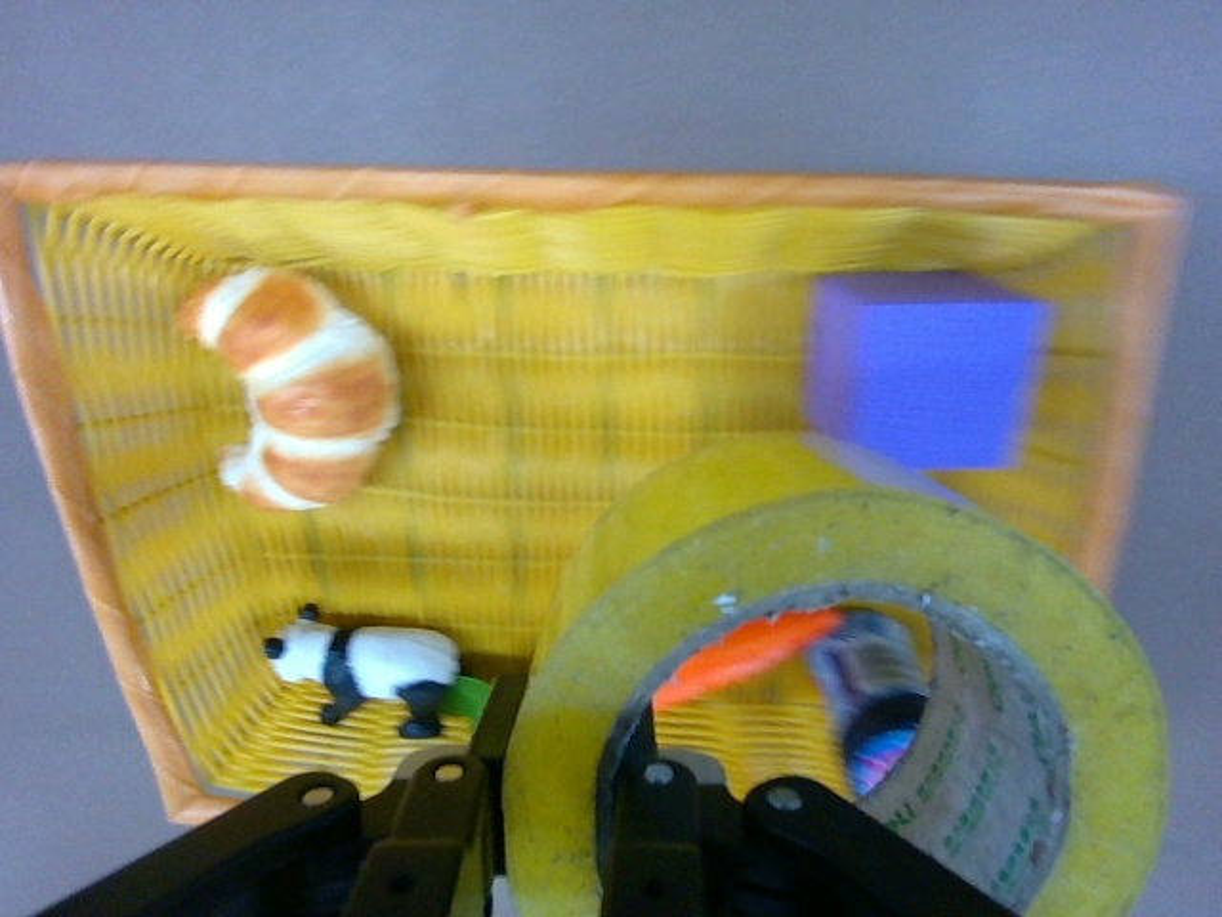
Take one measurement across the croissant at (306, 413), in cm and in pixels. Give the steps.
Physical size ≈ 9.4 cm
Endpoints: (268, 269), (331, 503)
Apparent size = √((331 − 268)² + (503 − 269)²) = 242 px
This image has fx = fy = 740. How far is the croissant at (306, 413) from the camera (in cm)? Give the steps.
Distance from the camera = focal length × physical size ÷ apparent size = 740 × 9.4 ÷ 242 = 28.7 cm
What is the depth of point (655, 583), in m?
0.113
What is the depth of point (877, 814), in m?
0.171
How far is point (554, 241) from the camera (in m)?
0.272
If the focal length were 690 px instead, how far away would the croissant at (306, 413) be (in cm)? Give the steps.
Distance from the camera = focal length × physical size ÷ apparent size = 690 × 9.4 ÷ 242 = 26.8 cm
